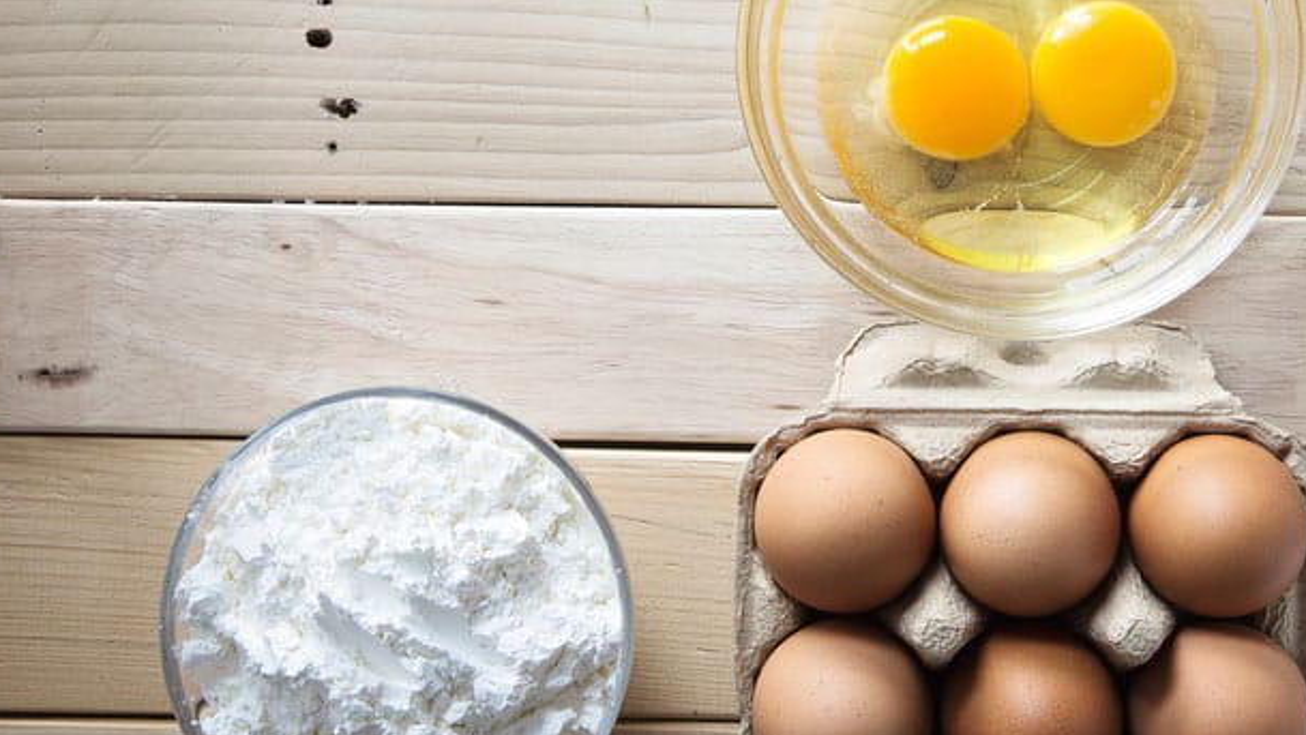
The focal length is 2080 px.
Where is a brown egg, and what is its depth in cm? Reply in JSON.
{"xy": [1030, 523], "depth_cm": 47.8}
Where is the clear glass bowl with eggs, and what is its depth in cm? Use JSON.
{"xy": [1021, 58], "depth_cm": 53.3}
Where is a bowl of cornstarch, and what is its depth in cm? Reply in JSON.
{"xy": [397, 628], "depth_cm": 48.7}
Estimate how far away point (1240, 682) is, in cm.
48.4
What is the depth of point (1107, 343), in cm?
53.4
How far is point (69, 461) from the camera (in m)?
0.559
